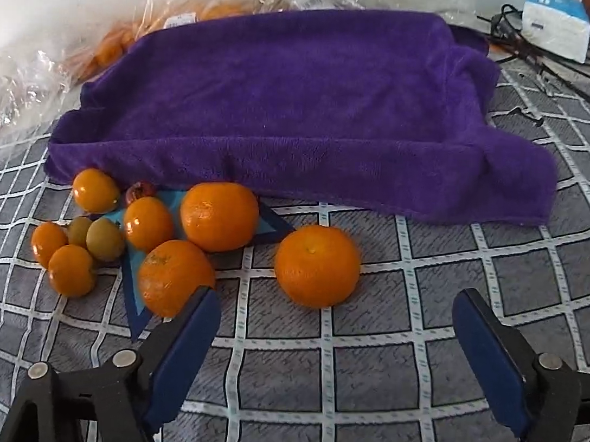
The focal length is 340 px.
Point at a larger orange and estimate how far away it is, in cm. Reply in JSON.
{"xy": [318, 261], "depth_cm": 14.4}
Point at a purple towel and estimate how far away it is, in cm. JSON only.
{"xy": [339, 107], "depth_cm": 24.1}
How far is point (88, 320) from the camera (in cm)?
14.8
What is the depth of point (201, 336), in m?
0.090
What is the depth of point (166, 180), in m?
0.199
